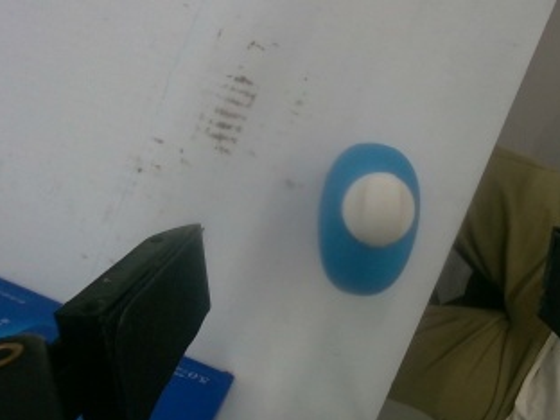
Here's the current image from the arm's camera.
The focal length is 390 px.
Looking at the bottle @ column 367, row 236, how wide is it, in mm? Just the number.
49
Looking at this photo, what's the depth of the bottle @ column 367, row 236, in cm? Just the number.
17.4
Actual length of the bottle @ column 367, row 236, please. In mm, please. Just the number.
80
